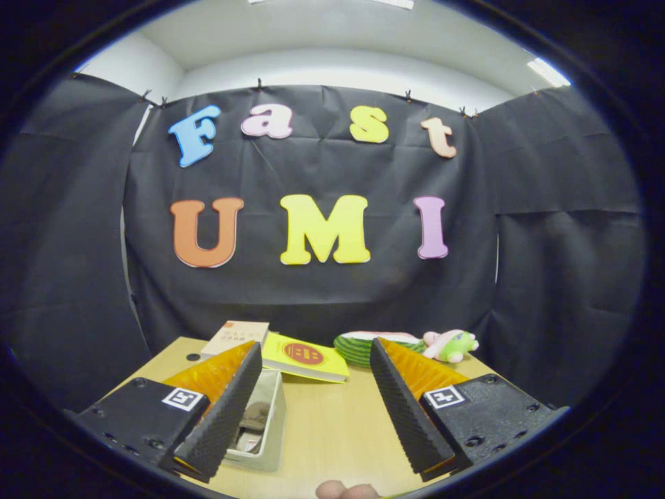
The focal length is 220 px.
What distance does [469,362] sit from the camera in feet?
1.896

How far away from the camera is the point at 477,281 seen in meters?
0.931

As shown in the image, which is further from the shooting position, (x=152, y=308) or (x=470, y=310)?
(x=470, y=310)

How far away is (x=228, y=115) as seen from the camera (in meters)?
0.802

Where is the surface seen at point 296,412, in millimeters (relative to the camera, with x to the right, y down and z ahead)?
(-77, 464, 403)

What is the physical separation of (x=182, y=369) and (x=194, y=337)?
1.009 ft

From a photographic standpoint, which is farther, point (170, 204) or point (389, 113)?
point (389, 113)

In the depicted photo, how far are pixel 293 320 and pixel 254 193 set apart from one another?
601 mm

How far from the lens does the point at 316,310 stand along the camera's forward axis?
84.1 centimetres

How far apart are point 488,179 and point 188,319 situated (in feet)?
5.600

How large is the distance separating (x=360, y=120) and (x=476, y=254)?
92.4 cm

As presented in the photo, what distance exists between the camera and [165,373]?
442mm

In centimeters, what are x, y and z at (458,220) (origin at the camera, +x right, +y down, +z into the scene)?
(60.3, -15.7, 93.6)

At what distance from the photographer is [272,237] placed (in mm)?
830

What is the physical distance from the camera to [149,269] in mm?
728

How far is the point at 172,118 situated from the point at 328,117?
818 mm

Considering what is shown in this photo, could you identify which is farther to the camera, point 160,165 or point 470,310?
point 470,310

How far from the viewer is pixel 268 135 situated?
0.835 metres

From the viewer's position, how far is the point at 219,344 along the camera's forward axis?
1.822 feet

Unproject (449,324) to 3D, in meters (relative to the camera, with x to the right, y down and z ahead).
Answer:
(0.574, 0.405, 0.910)

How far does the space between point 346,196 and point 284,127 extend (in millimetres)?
467
